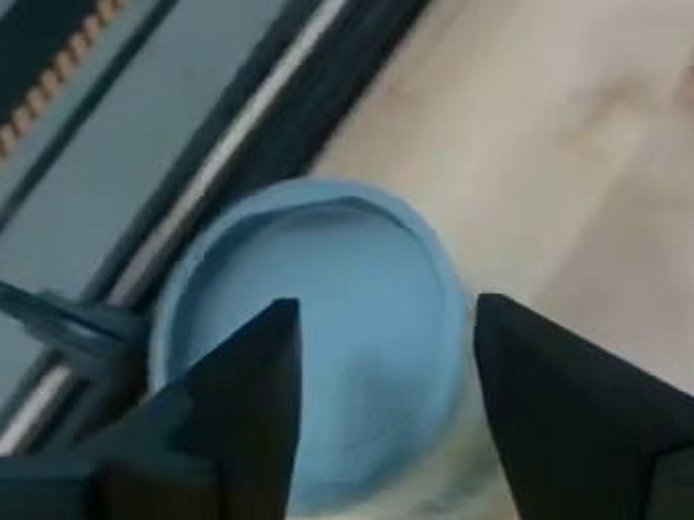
| the pale-blue-topped can height off gripper centerline, wrist view | 0.013 meters down |
| the pale-blue-topped can horizontal side vs hand | left |
| the pale-blue-topped can offset from fingertips along pointing direction | 0.018 meters |
